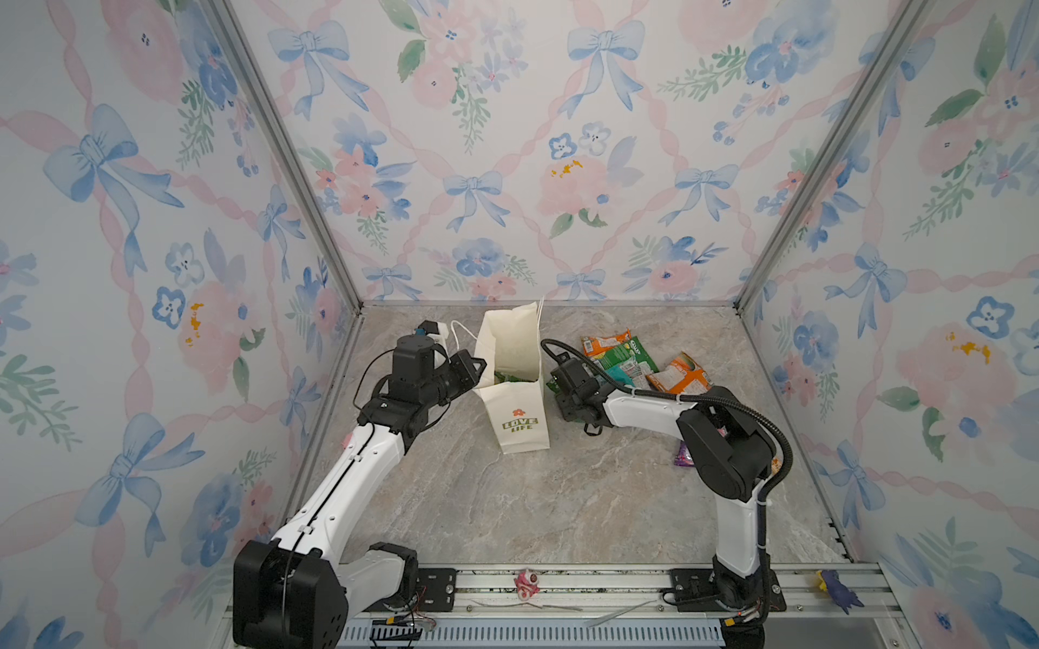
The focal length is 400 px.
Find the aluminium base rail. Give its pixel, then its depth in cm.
(497, 607), 74.1 cm
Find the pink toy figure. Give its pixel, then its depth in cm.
(525, 582), 72.0 cm
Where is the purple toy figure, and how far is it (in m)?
(844, 597), 0.731 m
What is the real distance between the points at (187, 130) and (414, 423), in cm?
59.6
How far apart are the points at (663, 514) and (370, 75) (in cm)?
107.4
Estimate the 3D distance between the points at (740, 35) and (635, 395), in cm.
70.4
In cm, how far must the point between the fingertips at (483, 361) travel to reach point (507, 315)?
12.4
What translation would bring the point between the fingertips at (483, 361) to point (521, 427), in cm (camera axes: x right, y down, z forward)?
7.5, 14.1, 4.5
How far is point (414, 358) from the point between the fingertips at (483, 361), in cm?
23.3
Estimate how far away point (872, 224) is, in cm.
80.7
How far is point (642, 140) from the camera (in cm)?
90.6
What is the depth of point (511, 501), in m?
0.863
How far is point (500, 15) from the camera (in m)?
0.741
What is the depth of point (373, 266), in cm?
116.3
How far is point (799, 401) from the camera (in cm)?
102.0
